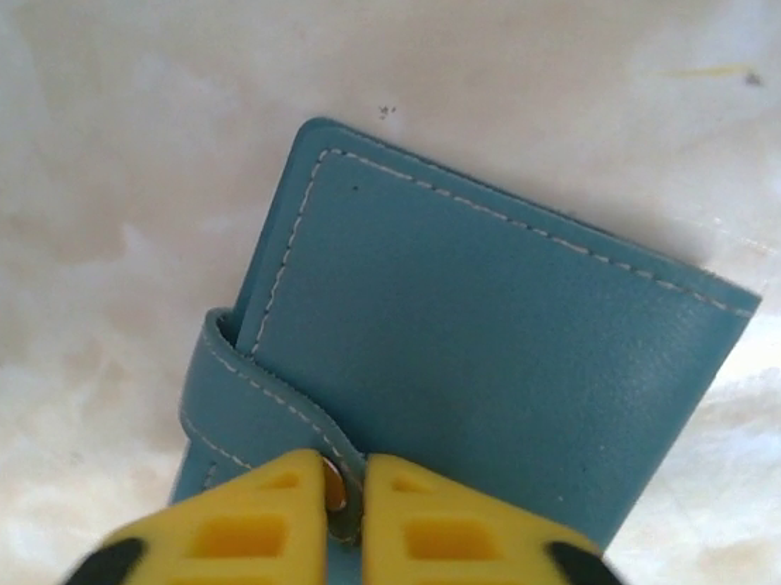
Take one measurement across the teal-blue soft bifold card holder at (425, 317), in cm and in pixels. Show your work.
Actual size ~ 7.5 cm
Opposite edges: (237, 301), (635, 499)
Size in the image = sqrt((635 - 237)**2 + (499 - 301)**2) = 445 px
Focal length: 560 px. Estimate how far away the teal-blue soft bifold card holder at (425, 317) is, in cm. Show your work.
Distance = focal length * actual size / size in the image = 560 * 7.5 / 445 = 9.4 cm
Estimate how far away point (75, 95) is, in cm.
11.1
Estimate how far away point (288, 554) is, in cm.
6.1
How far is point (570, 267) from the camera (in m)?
0.080
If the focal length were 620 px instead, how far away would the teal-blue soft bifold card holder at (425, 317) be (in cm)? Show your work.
Distance = focal length * actual size / size in the image = 620 * 7.5 / 445 = 10.4 cm
